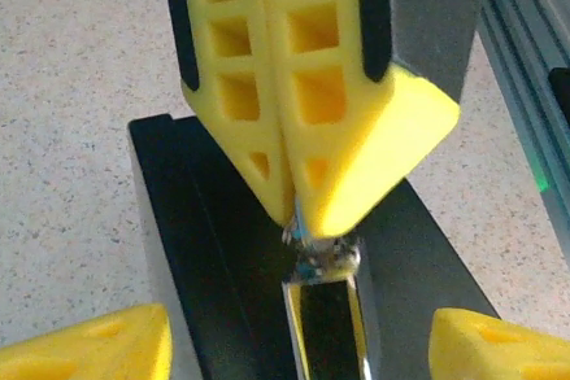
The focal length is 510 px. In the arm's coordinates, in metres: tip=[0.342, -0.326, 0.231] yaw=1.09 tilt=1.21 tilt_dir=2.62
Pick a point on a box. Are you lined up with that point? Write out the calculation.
Box: at (201, 267)
Going straight down, the gripper lands at: (294, 353)
Error right in the picture ≈ -0.023 m
Error up in the picture ≈ 0.032 m
Picture right, in the arm's axes = (cos(yaw), sin(yaw)) = (cos(1.09), sin(1.09)) = (0.462, 0.887)
Picture up, in the arm's axes = (-sin(yaw), cos(yaw)) = (-0.887, 0.462)
Move = error right × picture right + error up × picture up = -0.023 × (0.462, 0.887) + 0.032 × (-0.887, 0.462) = (-0.039, -0.006) m
Target = tip + move = (0.342, -0.326) + (-0.039, -0.006) = (0.303, -0.332) m
Distance to move = √((-0.039)² + (-0.006)²) = 0.039 m
Lined up (within 0.02 m)? 0.039 ≥ 0.02, so no
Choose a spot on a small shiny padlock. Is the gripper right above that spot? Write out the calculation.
Small shiny padlock: at (331, 337)
Going straight down, the gripper lands at: (294, 353)
Error right in the picture ≈ 0.008 m
Error up in the picture ≈ 0.003 m
Picture right, in the arm's axes = (cos(yaw), sin(yaw)) = (cos(1.09), sin(1.09)) = (0.462, 0.887)
Picture up, in the arm's axes = (-sin(yaw), cos(yaw)) = (-0.887, 0.462)
Move = error right × picture right + error up × picture up = 0.008 × (0.462, 0.887) + 0.003 × (-0.887, 0.462) = (0.001, 0.008) m
Target = tip + move = (0.342, -0.326) + (0.001, 0.008) = (0.343, -0.318) m
Distance to move = √(0.001² + 0.008²) = 0.008 m
Lined up (within 0.02 m)? 0.008 < 0.02, so yes
